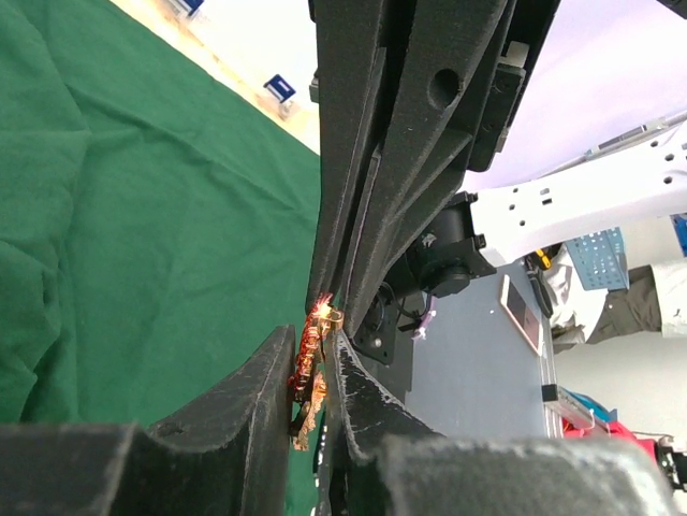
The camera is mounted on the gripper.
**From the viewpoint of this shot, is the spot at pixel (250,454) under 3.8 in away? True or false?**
true

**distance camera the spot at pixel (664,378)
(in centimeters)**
It's roughly 215.4 cm from the lens.

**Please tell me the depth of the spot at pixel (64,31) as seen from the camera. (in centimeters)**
Depth: 34.4 cm.

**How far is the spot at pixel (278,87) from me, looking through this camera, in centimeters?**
It's about 48.1 cm away.

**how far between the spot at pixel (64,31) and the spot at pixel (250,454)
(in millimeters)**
roughly 394 mm

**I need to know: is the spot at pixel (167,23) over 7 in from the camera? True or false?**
true

